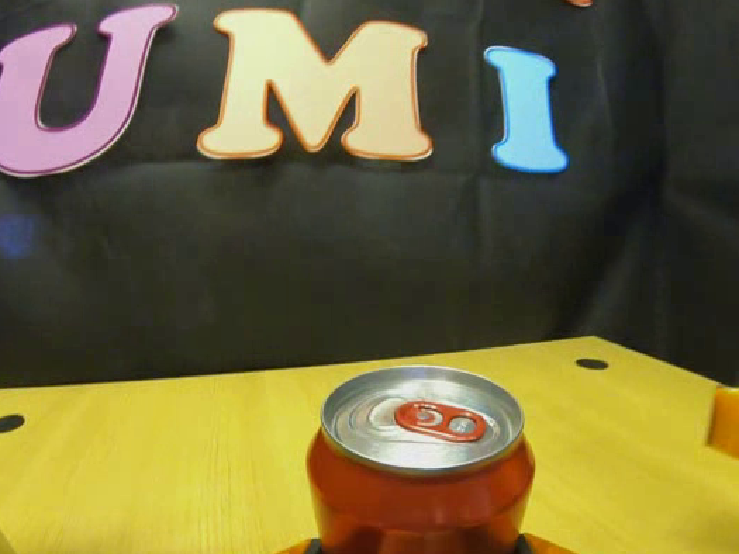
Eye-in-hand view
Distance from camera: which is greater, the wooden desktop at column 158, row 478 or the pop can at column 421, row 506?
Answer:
wooden desktop
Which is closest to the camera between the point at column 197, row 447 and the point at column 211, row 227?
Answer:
point at column 197, row 447
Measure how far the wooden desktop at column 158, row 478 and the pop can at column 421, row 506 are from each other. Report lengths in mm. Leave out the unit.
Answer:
301
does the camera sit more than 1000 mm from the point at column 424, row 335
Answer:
Nope.
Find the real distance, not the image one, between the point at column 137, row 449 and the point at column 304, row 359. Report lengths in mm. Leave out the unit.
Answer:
315
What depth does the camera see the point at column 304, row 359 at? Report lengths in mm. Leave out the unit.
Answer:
626
